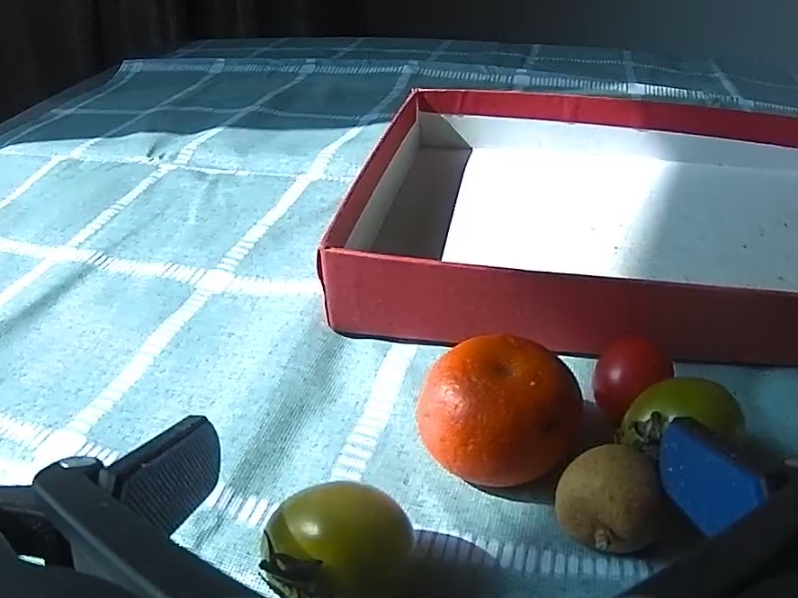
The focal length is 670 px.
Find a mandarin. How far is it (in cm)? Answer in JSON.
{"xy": [501, 409], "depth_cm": 16.7}
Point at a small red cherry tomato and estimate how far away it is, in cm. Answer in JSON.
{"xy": [631, 364], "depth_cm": 19.3}
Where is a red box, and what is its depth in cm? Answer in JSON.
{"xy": [571, 222], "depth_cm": 30.9}
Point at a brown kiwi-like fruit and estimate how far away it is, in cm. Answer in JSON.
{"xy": [611, 495], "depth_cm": 14.9}
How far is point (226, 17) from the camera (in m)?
1.00
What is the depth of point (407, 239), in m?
0.29
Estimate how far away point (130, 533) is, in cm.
7.5
